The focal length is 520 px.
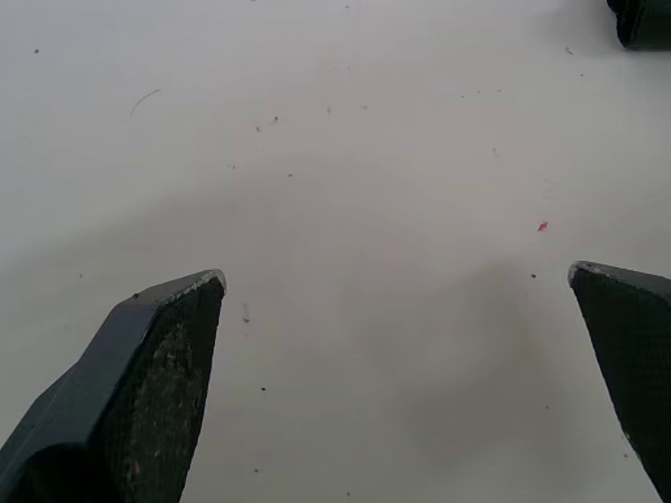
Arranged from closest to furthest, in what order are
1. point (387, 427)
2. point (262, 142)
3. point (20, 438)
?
1. point (20, 438)
2. point (387, 427)
3. point (262, 142)

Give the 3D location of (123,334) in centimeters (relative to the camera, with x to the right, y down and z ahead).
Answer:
(-2.8, 1.1, 6.9)

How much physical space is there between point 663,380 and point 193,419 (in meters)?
0.072

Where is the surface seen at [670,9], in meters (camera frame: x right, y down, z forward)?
(0.110, -0.079, 0.159)

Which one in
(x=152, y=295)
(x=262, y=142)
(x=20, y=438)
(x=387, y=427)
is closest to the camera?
(x=20, y=438)

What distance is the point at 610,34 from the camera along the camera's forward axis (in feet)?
0.575

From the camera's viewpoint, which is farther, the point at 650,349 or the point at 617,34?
the point at 617,34

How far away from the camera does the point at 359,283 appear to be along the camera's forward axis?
5.19 inches

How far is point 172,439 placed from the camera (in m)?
0.075

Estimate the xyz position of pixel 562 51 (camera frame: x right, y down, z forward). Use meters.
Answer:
(0.079, -0.070, 0.172)

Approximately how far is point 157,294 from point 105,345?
1.5 cm

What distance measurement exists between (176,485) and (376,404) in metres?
0.052

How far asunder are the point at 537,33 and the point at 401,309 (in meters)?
0.119

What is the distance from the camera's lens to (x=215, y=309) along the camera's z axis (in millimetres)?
97

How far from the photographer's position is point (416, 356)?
0.121 meters

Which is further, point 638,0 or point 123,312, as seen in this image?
point 638,0

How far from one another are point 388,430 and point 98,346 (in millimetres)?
68

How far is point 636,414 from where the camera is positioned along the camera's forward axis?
80 millimetres

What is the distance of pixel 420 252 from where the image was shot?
0.444ft

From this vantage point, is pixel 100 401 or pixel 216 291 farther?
pixel 216 291

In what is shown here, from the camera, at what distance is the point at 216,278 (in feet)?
0.320

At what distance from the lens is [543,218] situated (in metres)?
0.136
